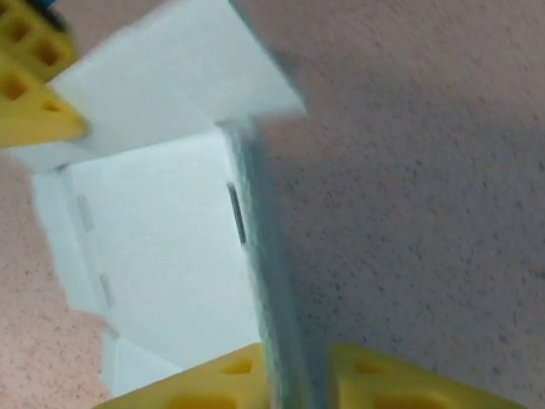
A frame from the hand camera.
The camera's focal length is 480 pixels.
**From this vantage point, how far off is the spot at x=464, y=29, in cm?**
about 38.0 cm

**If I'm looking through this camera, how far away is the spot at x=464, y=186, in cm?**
about 31.0 cm

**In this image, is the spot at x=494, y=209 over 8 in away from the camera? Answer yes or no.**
yes

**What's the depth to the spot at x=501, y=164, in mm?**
about 308 mm

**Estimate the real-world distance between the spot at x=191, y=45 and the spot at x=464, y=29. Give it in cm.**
about 33.6 cm

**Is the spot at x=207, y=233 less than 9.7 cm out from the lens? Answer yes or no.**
no

